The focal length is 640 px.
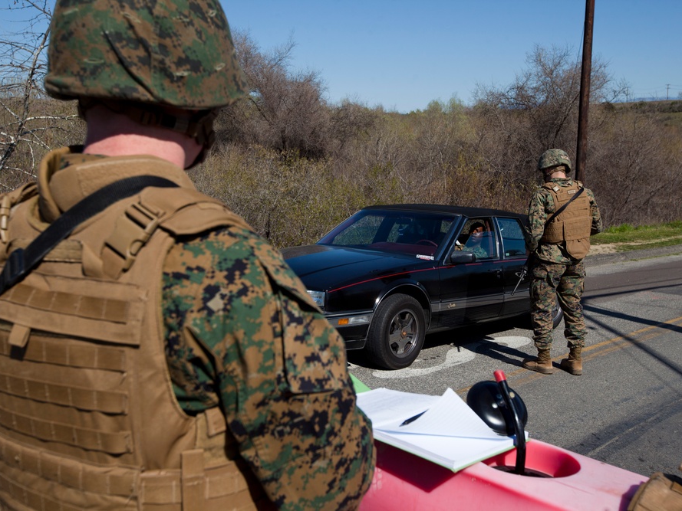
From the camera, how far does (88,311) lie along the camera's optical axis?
1.18 meters

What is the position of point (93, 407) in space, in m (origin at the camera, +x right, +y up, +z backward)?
(-0.46, -0.28, -1.19)

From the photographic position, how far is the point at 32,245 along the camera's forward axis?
4.18 feet

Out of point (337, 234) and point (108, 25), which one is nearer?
point (108, 25)

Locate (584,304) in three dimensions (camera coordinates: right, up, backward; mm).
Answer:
(3752, -758, -9715)

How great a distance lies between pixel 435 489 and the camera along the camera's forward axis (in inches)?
82.9

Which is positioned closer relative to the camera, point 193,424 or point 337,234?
point 193,424

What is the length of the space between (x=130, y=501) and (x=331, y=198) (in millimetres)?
10701

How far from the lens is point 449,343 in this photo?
7.37 meters

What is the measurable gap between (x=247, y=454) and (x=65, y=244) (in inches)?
21.0

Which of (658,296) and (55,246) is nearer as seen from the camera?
(55,246)

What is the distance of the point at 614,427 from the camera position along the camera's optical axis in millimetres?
4903

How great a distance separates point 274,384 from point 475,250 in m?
6.29

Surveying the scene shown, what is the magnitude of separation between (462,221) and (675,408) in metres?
2.87

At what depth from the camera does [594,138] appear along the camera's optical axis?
2266 cm

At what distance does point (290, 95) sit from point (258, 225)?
1508cm

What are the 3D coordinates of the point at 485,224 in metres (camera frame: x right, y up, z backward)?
(1.70, 0.37, -7.47)

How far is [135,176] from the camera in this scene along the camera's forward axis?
4.21 feet

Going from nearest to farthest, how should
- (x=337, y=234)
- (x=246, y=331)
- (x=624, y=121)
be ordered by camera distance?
(x=246, y=331)
(x=337, y=234)
(x=624, y=121)

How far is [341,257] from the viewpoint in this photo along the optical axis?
6.60 metres

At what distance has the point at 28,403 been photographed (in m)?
1.28

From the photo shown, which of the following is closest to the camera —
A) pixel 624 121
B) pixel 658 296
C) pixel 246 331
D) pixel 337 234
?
pixel 246 331

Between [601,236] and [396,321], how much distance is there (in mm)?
13737
